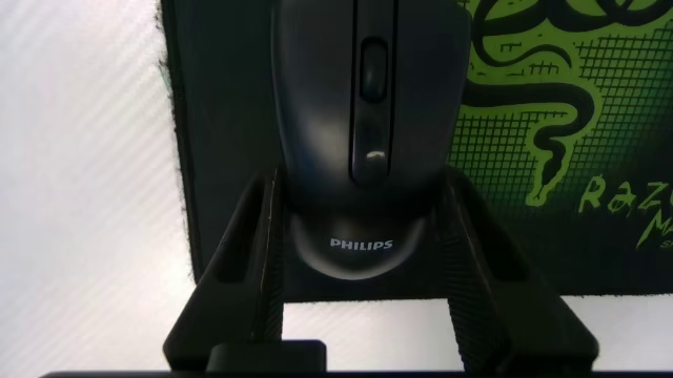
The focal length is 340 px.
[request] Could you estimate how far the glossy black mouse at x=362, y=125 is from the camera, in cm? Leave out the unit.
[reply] 9.3
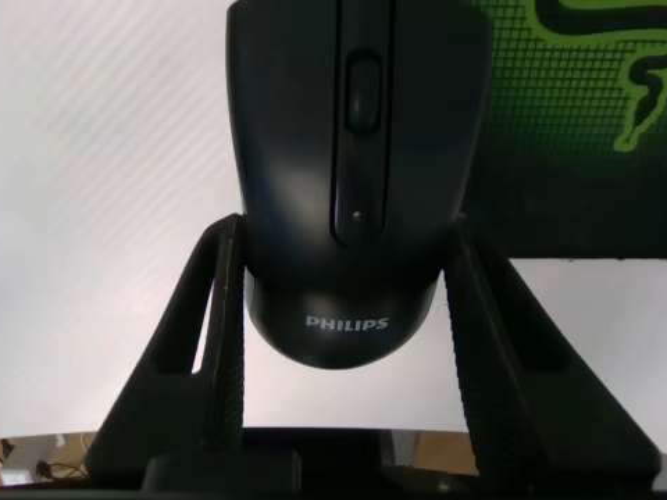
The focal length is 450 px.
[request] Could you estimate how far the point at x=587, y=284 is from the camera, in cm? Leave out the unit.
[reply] 23.6
